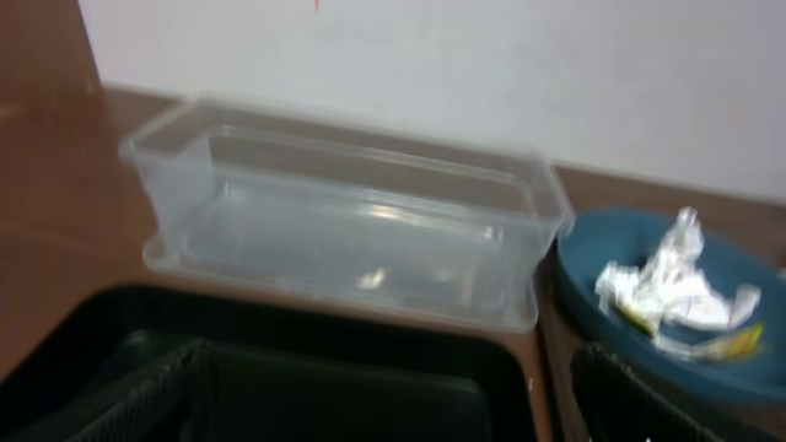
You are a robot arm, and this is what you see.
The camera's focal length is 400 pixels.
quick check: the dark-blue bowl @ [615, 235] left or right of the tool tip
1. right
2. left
1
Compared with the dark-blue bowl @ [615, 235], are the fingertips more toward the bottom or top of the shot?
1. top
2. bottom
2
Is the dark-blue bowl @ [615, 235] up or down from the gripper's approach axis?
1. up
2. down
2
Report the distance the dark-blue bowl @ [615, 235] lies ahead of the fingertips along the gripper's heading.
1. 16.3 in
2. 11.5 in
2
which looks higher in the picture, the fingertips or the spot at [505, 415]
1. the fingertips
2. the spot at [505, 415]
1
